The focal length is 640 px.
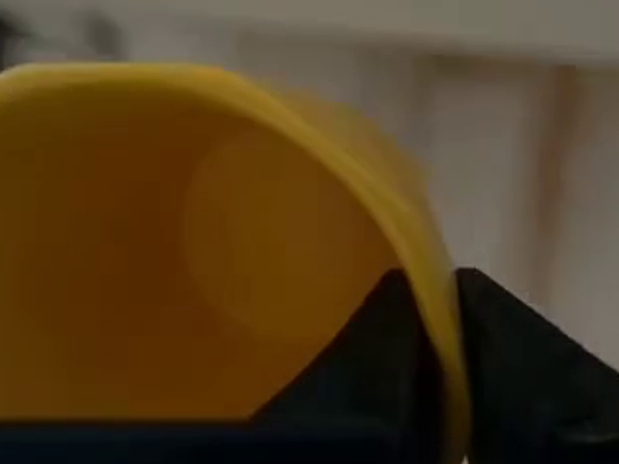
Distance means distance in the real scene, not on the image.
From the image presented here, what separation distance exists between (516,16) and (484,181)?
2.94 inches

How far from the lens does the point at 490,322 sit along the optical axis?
82 mm

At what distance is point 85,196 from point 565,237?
209 mm

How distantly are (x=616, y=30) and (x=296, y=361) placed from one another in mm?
200

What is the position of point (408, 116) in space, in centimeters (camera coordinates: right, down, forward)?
(4.7, -5.4, 29.1)

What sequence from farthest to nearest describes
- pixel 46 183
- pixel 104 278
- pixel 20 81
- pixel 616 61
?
pixel 616 61 → pixel 104 278 → pixel 46 183 → pixel 20 81

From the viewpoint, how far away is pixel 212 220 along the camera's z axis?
0.526 feet

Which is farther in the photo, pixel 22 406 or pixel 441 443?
pixel 22 406

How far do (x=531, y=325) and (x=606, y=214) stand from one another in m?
0.21

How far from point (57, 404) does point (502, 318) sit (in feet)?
0.31

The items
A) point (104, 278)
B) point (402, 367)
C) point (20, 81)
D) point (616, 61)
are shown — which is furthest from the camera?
point (616, 61)

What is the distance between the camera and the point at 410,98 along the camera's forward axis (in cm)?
28.9

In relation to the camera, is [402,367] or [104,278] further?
[104,278]

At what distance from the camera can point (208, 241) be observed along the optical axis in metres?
0.16

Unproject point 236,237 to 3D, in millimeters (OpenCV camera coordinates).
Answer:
(-17, 1, 160)

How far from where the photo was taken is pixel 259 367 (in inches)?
6.30

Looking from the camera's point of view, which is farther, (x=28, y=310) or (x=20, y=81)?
(x=28, y=310)

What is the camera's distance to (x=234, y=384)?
0.15 m

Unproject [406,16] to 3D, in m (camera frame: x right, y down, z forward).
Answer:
(0.045, -0.100, 0.286)

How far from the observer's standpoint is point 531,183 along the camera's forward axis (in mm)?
274

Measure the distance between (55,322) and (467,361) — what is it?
0.302 feet

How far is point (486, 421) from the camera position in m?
0.08

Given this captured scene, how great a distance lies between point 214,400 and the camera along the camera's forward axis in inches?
5.91
